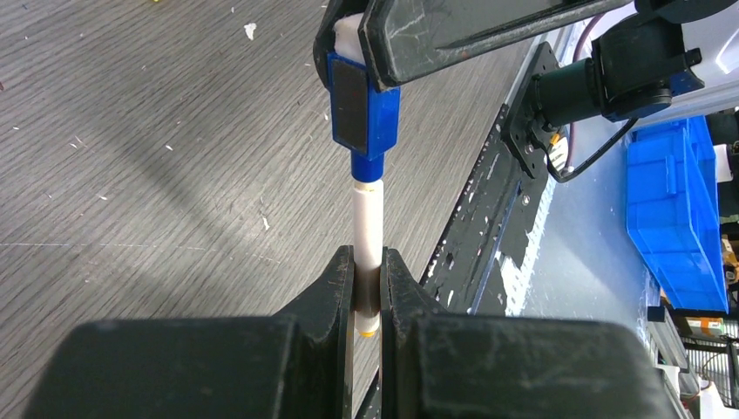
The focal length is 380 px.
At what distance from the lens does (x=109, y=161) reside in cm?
15.3

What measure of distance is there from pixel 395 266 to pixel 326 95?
0.152 metres

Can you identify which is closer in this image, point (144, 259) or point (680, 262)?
point (144, 259)

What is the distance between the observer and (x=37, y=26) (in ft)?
0.470

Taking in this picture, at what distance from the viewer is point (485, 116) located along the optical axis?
36.6 centimetres

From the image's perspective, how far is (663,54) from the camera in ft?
1.066

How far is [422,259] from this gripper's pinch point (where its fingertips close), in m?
0.133

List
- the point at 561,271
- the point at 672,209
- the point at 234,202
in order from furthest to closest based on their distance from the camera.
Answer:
1. the point at 672,209
2. the point at 561,271
3. the point at 234,202

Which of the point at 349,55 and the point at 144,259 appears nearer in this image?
the point at 349,55

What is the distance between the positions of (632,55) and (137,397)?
43.7 centimetres

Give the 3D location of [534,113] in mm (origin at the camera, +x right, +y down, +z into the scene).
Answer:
(185, -111, 421)

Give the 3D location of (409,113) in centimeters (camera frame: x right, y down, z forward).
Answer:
(3.0, -7.4, 28.7)

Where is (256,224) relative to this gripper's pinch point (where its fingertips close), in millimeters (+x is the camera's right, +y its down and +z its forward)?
(-55, -11, 43)

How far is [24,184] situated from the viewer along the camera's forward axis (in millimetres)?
135

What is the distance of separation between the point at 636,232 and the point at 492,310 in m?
0.435

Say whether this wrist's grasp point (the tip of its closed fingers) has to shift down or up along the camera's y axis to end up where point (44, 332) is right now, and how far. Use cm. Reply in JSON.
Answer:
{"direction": "down", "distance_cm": 2.5}

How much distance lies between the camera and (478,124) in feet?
1.166

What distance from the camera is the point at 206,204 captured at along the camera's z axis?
177 millimetres

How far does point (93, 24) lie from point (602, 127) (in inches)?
26.90

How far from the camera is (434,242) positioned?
0.287 metres

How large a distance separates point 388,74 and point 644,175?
0.725 metres

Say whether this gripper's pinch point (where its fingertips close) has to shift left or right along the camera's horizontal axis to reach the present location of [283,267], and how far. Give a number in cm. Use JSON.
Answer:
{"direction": "left", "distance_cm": 4.3}

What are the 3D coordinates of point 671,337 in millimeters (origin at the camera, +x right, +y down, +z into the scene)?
(524, 217, 646)

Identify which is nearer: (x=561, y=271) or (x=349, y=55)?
(x=349, y=55)

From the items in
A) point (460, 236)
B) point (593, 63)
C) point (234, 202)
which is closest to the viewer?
point (234, 202)

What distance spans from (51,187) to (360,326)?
4.97 inches

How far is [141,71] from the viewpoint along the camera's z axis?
16.5cm
